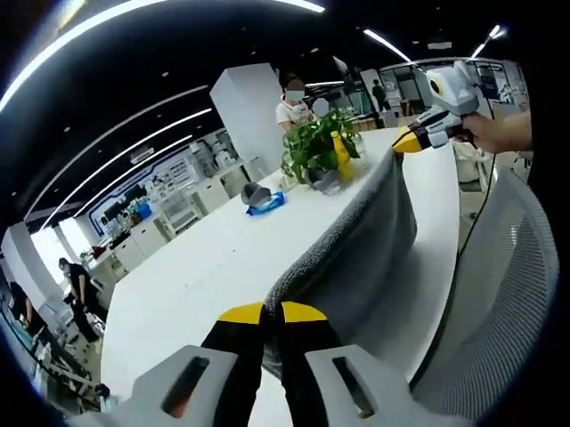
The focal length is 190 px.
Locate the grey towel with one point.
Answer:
(355,253)

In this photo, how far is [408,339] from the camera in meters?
0.176

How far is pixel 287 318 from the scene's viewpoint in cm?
8.2

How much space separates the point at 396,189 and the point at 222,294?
0.439 m

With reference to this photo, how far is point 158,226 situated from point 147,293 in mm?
2120

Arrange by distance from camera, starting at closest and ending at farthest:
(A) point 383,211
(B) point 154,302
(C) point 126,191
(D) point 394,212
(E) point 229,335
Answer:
(E) point 229,335 → (A) point 383,211 → (D) point 394,212 → (B) point 154,302 → (C) point 126,191

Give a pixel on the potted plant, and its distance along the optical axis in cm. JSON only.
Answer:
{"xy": [313, 148], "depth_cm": 71.6}

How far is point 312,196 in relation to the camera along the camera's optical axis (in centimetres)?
73.8

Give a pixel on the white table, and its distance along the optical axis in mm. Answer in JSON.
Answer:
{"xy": [205, 266], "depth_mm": 589}

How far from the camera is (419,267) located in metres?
0.268

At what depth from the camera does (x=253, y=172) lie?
3.592m

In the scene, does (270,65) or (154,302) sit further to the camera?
(270,65)

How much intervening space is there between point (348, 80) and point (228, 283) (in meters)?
2.077

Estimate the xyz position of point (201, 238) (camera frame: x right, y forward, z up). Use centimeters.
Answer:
(-35.1, 82.0, -10.3)

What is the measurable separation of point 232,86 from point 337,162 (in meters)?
3.224

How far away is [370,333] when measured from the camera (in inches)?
8.63

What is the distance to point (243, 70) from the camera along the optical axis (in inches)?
109.05

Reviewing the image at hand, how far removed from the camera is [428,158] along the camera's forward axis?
1.939ft

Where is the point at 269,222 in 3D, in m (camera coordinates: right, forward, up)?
(-0.030, 0.689, -0.023)

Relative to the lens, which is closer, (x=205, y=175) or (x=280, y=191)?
(x=280, y=191)
